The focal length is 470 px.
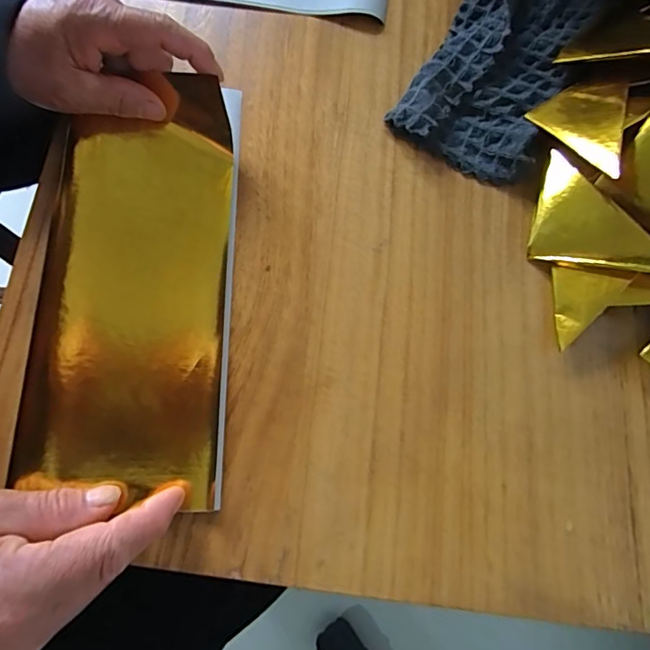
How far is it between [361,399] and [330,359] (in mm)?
28

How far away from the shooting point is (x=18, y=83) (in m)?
0.238

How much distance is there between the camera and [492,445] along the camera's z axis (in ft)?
0.877

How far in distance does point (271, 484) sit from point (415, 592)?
8.7 cm

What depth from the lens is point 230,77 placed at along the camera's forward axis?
0.946 feet

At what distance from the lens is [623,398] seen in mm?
274

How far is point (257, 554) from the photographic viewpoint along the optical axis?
25.4cm

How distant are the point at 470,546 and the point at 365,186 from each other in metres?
0.207

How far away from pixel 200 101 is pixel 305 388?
7.01 inches

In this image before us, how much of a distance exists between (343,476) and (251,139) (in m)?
0.207

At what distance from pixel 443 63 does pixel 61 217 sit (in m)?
0.257

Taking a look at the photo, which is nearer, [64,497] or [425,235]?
[64,497]

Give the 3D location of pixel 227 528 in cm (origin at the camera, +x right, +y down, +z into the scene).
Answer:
(-5.0, 10.1, 25.6)

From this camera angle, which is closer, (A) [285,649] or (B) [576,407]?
(B) [576,407]

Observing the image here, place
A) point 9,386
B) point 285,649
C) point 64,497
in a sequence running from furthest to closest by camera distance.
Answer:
point 285,649 > point 9,386 > point 64,497

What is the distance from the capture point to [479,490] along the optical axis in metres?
0.264

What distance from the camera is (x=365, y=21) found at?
0.976 ft

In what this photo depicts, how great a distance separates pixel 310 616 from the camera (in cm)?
68.8

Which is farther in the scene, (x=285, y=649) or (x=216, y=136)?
(x=285, y=649)

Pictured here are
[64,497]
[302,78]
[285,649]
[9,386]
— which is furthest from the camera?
[285,649]

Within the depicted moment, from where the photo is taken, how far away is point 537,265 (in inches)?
11.10

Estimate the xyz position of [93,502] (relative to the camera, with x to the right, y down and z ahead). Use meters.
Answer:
(-0.108, 0.080, 0.230)

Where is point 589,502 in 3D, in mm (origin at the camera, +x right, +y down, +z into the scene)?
(139, 90, 265)
